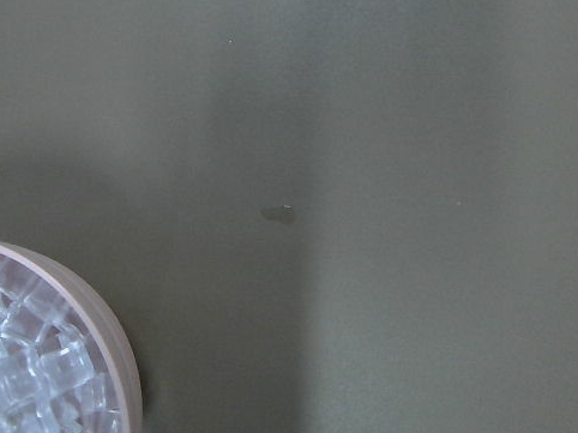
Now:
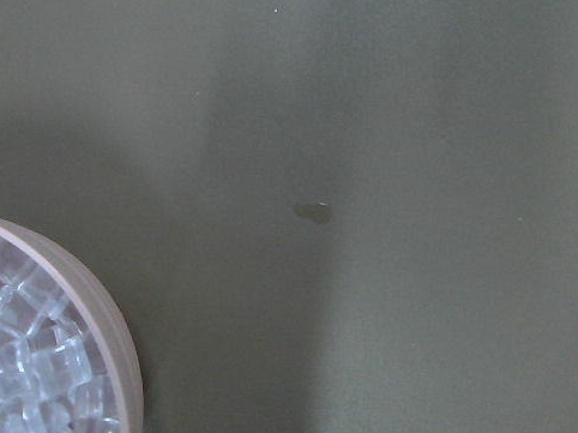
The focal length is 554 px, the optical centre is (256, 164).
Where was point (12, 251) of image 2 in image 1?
[17, 269]
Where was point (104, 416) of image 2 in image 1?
[108, 408]
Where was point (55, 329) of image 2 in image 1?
[59, 336]
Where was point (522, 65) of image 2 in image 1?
[448, 70]
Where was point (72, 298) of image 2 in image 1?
[73, 305]
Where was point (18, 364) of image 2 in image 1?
[29, 369]
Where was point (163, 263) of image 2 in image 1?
[152, 271]
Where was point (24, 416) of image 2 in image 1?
[38, 415]
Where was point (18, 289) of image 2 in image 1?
[24, 302]
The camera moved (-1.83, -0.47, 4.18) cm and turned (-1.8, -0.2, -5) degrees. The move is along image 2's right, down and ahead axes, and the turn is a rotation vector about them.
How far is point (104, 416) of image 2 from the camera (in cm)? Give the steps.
Same point in image 1: (108, 408)
Lens distortion: small
Without the rotation = (108, 408) rotated by (1.8, 0.2, 5) degrees = (92, 374)
Parallax in y = 374 - 416 = -42 px
Pixels from centre = 374 - 164 = 210 px
Depth = (focal length · move down - pixels from centre · move ahead) / parallax = (554 · (-0.47) - 210 · 4.18) / (-42) = (-260.38 - 877.8) / (-42) = -1138.18 / (-42) = 27.1 cm
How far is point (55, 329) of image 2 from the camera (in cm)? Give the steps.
Same point in image 1: (59, 336)
Lens distortion: small
Without the rotation = (59, 336) rotated by (1.8, 0.2, 5) degrees = (50, 299)
Parallax in y = 299 - 329 = -30 px
Pixels from centre = 299 - 164 = 135 px
Depth = (focal length · move down - pixels from centre · move ahead) / parallax = (554 · (-0.47) - 135 · 4.18) / (-30) = (-260.38 - 564.3) / (-30) = -824.68 / (-30) = 27.5 cm
